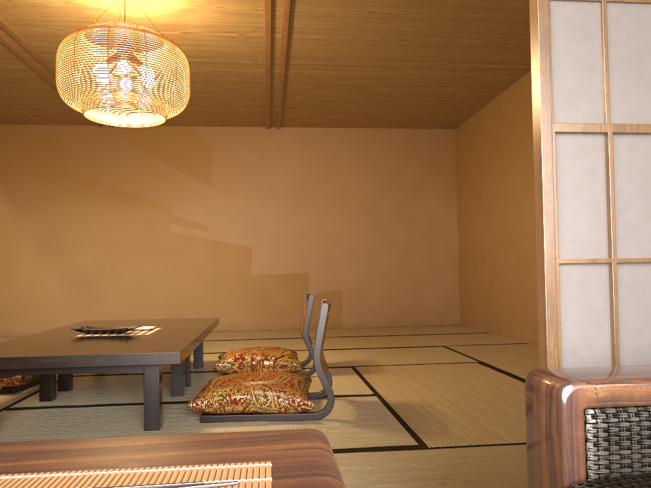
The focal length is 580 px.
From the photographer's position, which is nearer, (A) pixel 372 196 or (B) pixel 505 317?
(B) pixel 505 317

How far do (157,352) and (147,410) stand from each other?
291 mm

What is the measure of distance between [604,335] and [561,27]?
4.86ft

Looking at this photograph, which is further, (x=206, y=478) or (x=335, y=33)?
(x=335, y=33)

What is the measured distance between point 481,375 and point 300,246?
3731mm

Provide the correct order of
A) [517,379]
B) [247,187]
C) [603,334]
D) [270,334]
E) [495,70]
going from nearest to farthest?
[603,334]
[517,379]
[495,70]
[270,334]
[247,187]

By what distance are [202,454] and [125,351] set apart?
207 centimetres

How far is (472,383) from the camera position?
3.51m

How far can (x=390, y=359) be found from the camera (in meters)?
4.54

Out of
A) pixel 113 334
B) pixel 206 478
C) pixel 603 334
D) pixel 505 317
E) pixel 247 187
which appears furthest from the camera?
pixel 247 187

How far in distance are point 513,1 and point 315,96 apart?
2.45 meters

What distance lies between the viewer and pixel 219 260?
704 centimetres

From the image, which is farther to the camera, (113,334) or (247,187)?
(247,187)

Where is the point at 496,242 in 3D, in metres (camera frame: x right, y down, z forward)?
(1.81, -0.02, 6.11)

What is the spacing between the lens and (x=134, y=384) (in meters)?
3.65

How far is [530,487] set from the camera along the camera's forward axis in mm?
904

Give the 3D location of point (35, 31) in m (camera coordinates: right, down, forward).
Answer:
(-2.14, -1.57, 4.31)

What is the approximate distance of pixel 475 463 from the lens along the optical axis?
6.70 feet

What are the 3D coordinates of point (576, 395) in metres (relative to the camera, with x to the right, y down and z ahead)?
(0.35, 0.21, 0.81)

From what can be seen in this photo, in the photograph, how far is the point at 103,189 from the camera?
274 inches

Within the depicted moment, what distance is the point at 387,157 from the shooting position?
731 cm

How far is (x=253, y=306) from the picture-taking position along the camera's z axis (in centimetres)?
705

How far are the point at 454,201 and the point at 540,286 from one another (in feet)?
20.5
